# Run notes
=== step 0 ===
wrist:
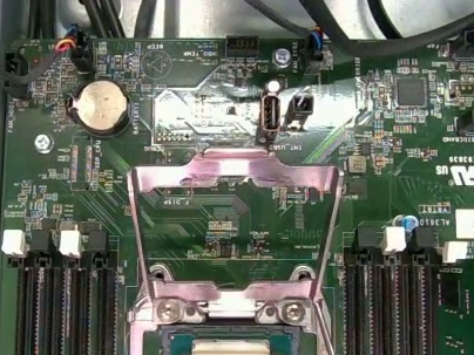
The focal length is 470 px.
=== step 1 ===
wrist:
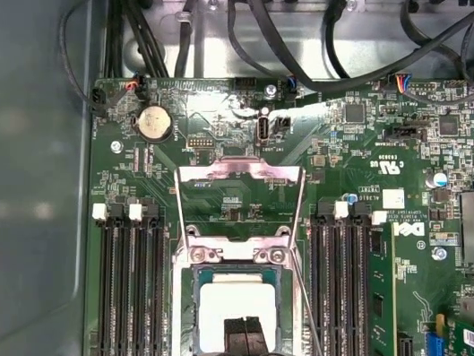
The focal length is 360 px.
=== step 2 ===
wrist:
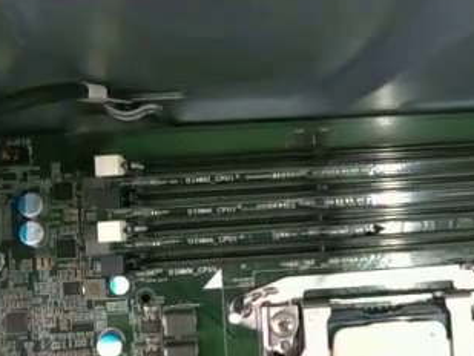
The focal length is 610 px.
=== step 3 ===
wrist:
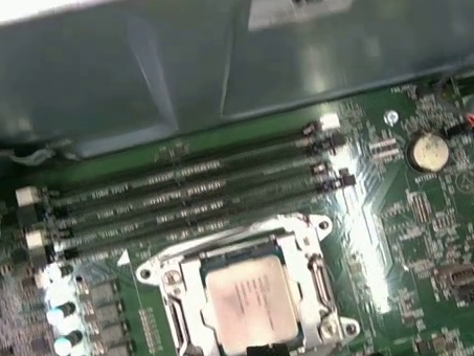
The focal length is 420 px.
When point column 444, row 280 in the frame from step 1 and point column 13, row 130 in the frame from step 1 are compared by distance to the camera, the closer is point column 13, row 130 in the frame from step 1.
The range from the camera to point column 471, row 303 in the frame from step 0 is 15.1 cm.
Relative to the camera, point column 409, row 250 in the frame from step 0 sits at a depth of 17.1 cm.
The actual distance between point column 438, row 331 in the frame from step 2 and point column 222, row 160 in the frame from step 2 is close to 9.1 cm.
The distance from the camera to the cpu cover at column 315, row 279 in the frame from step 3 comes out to 20.7 cm.
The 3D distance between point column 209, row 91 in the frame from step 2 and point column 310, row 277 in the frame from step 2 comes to 7.5 cm.
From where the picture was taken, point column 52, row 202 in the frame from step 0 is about 17.9 cm away.
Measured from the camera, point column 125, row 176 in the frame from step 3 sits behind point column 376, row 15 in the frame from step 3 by 8.0 cm.
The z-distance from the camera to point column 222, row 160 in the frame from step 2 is 20.5 cm.
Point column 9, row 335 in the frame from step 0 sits 16.7 cm from the camera.
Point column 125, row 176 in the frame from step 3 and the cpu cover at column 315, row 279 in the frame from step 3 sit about 10.8 cm from each other.
